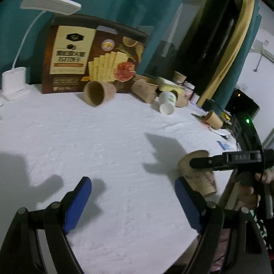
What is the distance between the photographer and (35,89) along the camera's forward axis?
0.309m

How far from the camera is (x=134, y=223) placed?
0.153m

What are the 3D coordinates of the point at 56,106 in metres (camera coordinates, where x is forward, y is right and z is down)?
(0.286, -0.208, -0.082)

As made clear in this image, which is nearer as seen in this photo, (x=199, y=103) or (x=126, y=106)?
(x=126, y=106)

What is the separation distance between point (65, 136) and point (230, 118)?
5.387ft

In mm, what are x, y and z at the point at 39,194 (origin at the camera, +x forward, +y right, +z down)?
(126, -134, 78)

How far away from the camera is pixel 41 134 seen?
203 millimetres

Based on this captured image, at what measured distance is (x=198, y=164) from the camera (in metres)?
0.206

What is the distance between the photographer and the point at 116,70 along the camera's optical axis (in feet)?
1.324

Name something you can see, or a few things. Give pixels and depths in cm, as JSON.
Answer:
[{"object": "cracker box", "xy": [90, 57], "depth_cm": 32.0}, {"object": "white cup", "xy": [167, 103], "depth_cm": 43.9}]

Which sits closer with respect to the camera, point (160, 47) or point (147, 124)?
point (147, 124)

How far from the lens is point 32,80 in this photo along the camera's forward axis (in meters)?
0.331

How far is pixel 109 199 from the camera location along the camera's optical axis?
0.556ft

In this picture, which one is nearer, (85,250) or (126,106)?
(85,250)

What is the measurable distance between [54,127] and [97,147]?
4.21 inches

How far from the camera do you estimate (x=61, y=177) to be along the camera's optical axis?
16.4 centimetres

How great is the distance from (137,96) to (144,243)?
502 mm

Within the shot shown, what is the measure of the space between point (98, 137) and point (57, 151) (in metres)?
0.091
